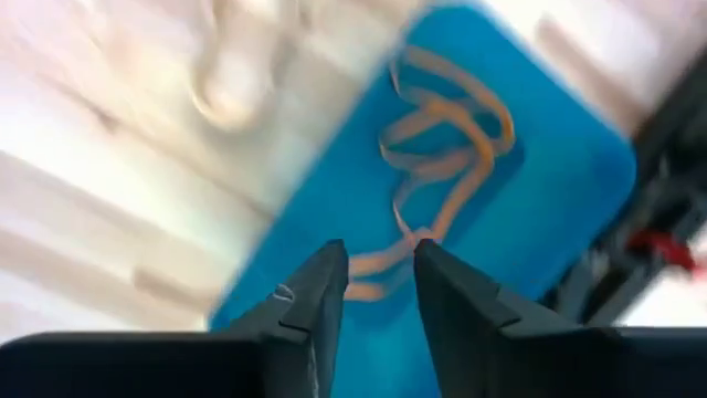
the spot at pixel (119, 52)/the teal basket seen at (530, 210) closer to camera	spot at pixel (119, 52)
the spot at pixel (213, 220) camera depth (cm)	21.9
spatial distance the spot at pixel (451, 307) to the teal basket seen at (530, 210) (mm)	178
